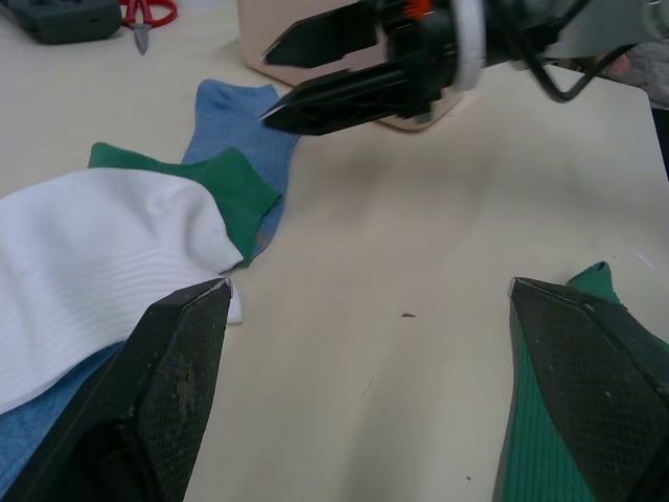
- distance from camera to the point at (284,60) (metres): 0.258
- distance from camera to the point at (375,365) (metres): 0.205
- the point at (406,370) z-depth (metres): 0.205
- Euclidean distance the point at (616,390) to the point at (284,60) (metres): 0.252
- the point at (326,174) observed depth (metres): 0.313
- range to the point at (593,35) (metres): 0.204
